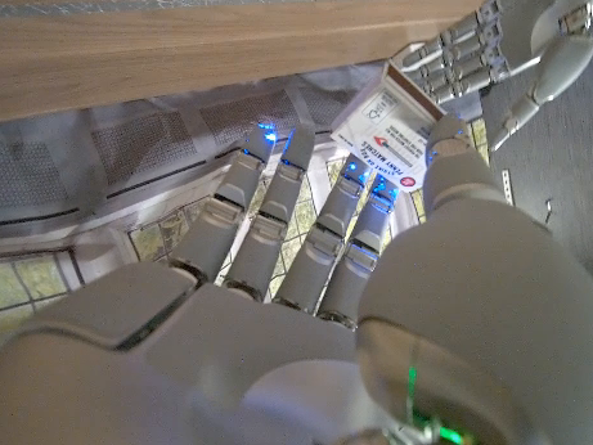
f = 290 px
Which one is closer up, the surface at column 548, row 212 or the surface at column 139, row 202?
The surface at column 139, row 202
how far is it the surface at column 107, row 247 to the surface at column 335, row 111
58.5 cm
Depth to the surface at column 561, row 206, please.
170.5 cm
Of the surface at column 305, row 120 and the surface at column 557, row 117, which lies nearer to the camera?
The surface at column 305, row 120
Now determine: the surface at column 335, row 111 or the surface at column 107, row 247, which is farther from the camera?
The surface at column 335, row 111
